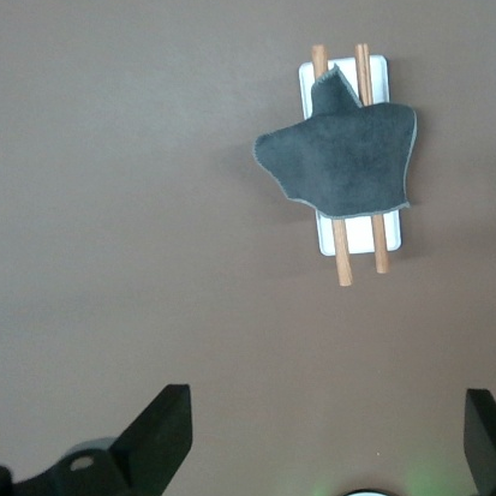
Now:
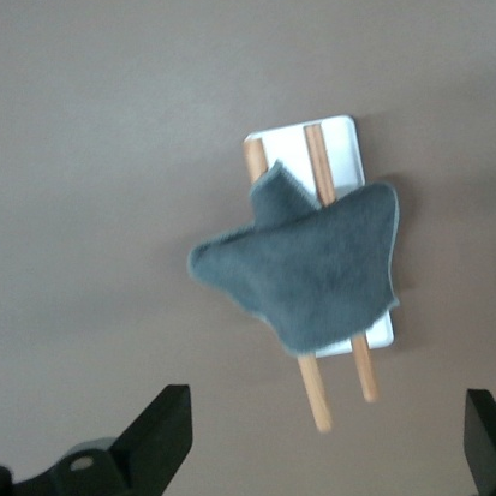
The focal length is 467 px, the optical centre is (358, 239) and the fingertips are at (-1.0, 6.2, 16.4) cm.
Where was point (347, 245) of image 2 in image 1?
[378, 138]
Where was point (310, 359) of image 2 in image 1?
[341, 223]
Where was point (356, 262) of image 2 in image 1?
[383, 154]
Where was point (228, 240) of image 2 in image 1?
[288, 128]
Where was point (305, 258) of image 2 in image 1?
[348, 139]
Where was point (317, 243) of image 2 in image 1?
[358, 130]
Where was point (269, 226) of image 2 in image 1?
[324, 112]
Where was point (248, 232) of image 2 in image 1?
[305, 120]
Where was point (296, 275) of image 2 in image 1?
[340, 151]
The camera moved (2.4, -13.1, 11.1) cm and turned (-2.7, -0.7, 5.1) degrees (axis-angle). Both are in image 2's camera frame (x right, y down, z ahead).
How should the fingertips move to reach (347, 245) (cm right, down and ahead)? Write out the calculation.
Match in image 1: (378, 138)
Lens distortion: small
Without the rotation = (378, 138) rotated by (2.7, 0.7, -5.1) degrees = (374, 113)
Parallax in y = 113 − 245 = -132 px
Pixels from centre = 113 − 239 = -126 px
Depth = (focal length × move down − pixels from centre × move ahead) ÷ parallax = (467 × (-13.1) − (-126) × 11.1) ÷ (-132) = (-6117.7 − (-1398.6)) ÷ (-132) = -4719.1 ÷ (-132) = 35.8 cm
Right of the camera = (x − centre x) × depth ÷ focal length = (347 − 358) × 35.8 ÷ 467 = -0.8 cm
Down from the camera = (y − centre y) × depth ÷ focal length = (245 − 239) × 35.8 ÷ 467 = 0.5 cm
From the fingertips = (right, down, depth) − fingertips = (-0.8, 0.5, 35.8) − (-1.0, 6.2, 16.4) = (0.2, -5.7, 19.4) cm
Is that point where the fingertips would close? no
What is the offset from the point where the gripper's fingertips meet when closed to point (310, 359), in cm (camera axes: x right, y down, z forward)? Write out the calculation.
Match in image 1: (341, 223)
Lens distortion: small
Without the rotation = (341, 223) rotated by (2.7, 0.7, -5.1) degrees = (344, 202)
Parallax in y = 202 − 359 = -157 px
Pixels from centre = 202 − 239 = -37 px
Depth = (focal length × move down − pixels from centre × move ahead) ÷ parallax = (467 × (-13.1) − (-37) × 11.1) ÷ (-157) = (-6117.7 − (-410.7)) ÷ (-157) = -5707 ÷ (-157) = 36.4 cm
Right of the camera = (x − centre x) × depth ÷ focal length = (310 − 358) × 36.4 ÷ 467 = -3.7 cm
Down from the camera = (y − centre y) × depth ÷ focal length = (359 − 239) × 36.4 ÷ 467 = 9.4 cm
From the fingertips = (right, down, depth) − fingertips = (-3.7, 9.4, 36.4) − (-1.0, 6.2, 16.4) = (-2.7, 3.2, 20.0) cm
Is that point where the fingertips would close? no
